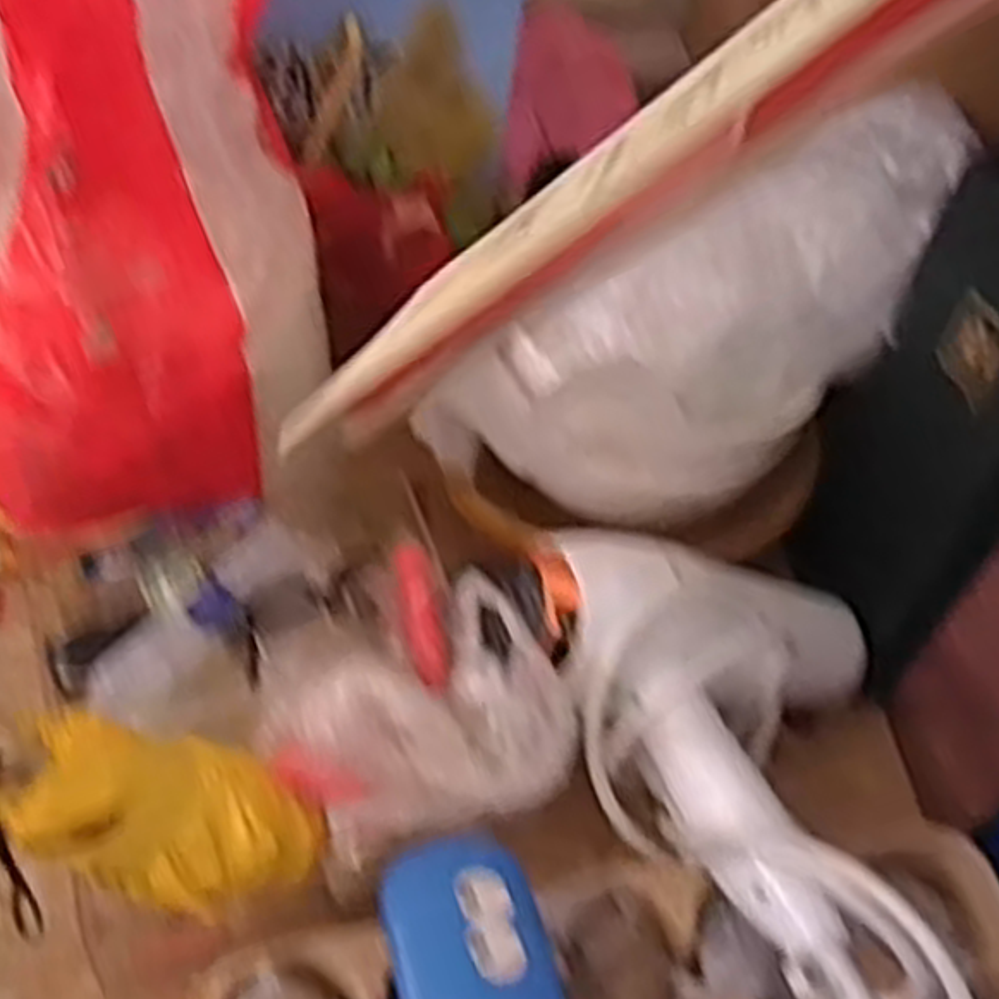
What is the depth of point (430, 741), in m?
0.569
